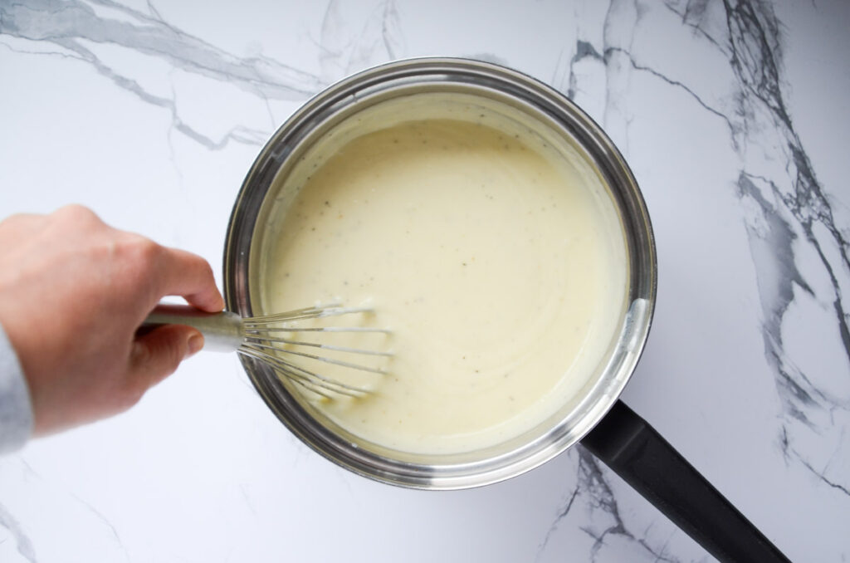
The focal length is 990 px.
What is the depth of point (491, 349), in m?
0.483
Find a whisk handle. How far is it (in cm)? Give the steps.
Location: (203, 321)
Edges: (151, 311), (244, 337)
Apparent size = √((244 − 151)² + (337 − 311)²) = 97 px
True size ≈ 3.8 cm
Depth = focal length × true size / apparent size = 990 × 3.8 / 97 = 38.8 cm
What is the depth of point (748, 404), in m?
0.511
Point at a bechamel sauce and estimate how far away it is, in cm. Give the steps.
Location: (451, 275)
Edges: (316, 149), (578, 389)
Apparent size = √((578 − 316)² + (389 − 149)²) = 355 px
True size ≈ 17.5 cm
Depth = focal length × true size / apparent size = 990 × 17.5 / 355 = 48.8 cm
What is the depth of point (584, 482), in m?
0.506
